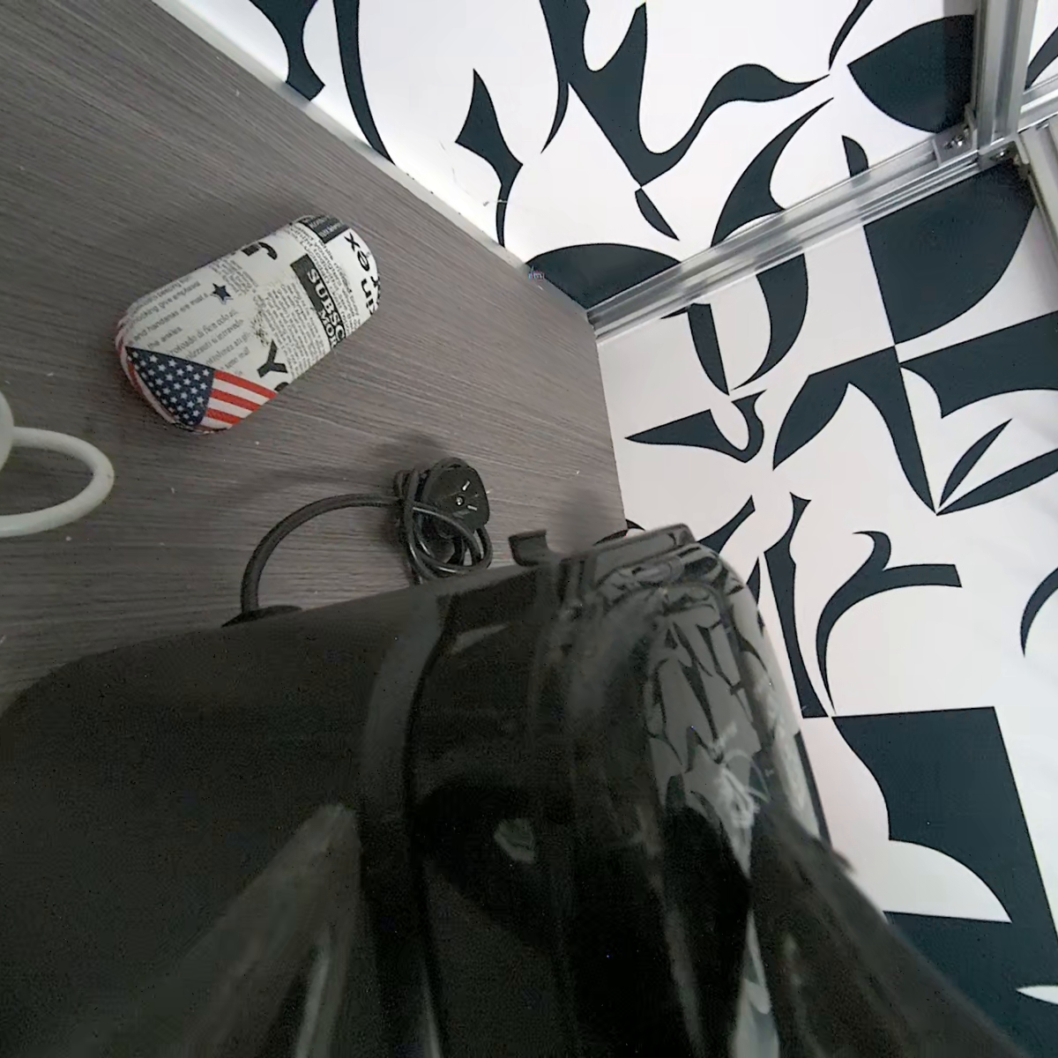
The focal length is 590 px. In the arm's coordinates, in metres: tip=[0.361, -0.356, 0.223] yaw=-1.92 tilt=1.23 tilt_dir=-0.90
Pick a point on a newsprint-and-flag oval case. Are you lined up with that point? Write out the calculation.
Newsprint-and-flag oval case: pixel (255, 324)
Going straight down, the gripper lands at: (538, 844)
Gap right in the image ≈ 0.011 m, after correcting for the viewing angle (in raw pixels, the point is left of the landing spot)
Gap up in the image ≈ 0.201 m
Image right, in the arm's axes = (cos(yaw), sin(yaw)) = (cos(-1.92), sin(-1.92)) = (-0.342, -0.940)
Image up, in the arm's axes = (-sin(yaw), cos(yaw)) = (0.940, -0.342)
Move = gap right · image right + gap up · image up = 0.011 · (-0.342, -0.940) + 0.201 · (0.940, -0.342) = (0.185, -0.079) m
New position = tip + move = (0.361, -0.356) + (0.185, -0.079) = (0.546, -0.435) m
Distance to move = √(0.185² + (-0.079)²) = 0.201 m
Lined up (within 0.02 m)? 0.201 ≥ 0.02, so no
